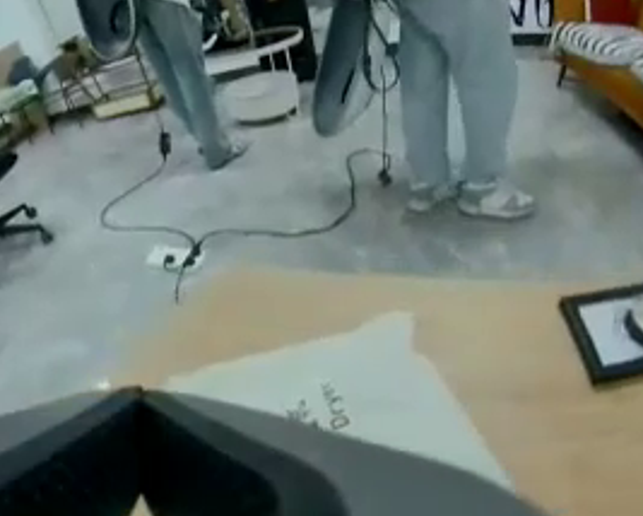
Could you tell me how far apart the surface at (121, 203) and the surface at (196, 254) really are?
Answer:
The distance separating the surface at (121, 203) and the surface at (196, 254) is roughly 0.65 m.
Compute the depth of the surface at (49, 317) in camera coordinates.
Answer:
The picture puts the surface at (49, 317) at a depth of 1.03 m.
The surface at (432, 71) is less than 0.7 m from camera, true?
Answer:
nope
